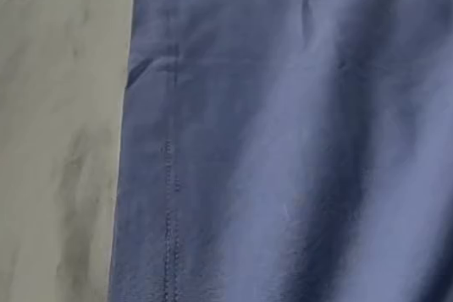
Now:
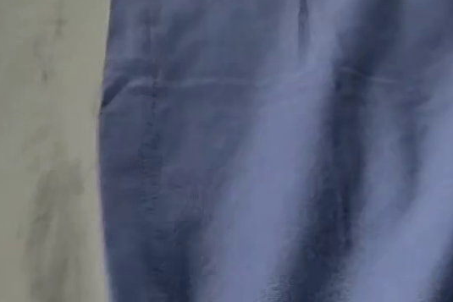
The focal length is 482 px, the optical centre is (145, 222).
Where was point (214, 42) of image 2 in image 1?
[228, 31]
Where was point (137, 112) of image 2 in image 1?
[160, 85]
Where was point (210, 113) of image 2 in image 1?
[227, 86]
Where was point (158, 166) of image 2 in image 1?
[182, 125]
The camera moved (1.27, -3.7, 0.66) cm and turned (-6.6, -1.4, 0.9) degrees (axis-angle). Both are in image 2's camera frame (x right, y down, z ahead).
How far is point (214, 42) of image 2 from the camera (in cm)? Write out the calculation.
In image 1: (228, 31)
Lens distortion: too large to triangulate
Depth by eye ≈ 18.7 cm
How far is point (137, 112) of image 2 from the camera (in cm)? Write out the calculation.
In image 1: (160, 85)
Lens distortion: too large to triangulate
Depth by eye ≈ 17.3 cm
